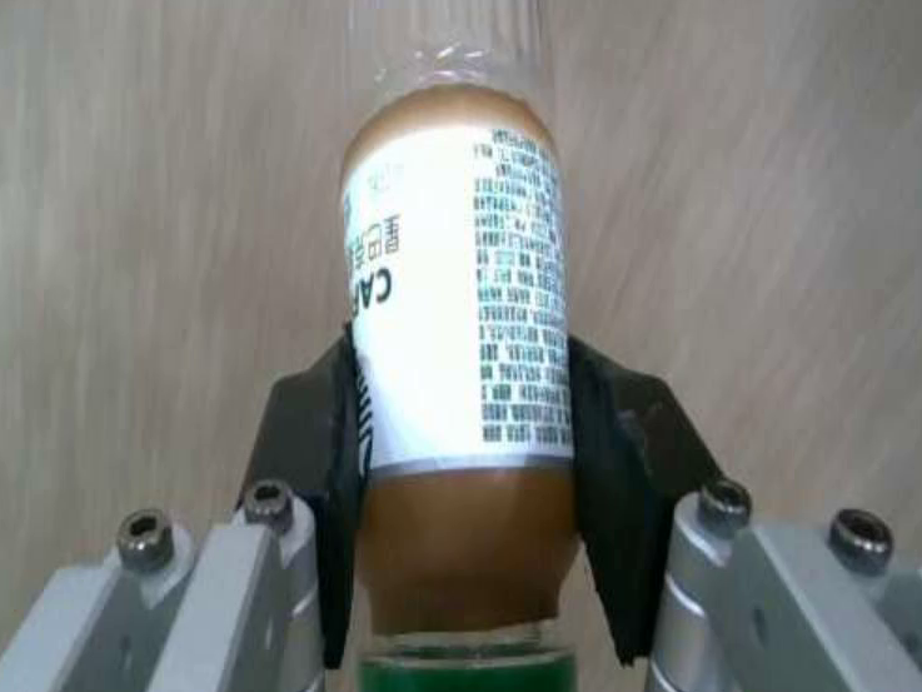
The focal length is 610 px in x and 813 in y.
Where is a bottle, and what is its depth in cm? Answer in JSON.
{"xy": [452, 205], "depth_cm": 11.6}
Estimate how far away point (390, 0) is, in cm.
12.7
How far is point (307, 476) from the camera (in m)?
0.091
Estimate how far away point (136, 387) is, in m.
0.209
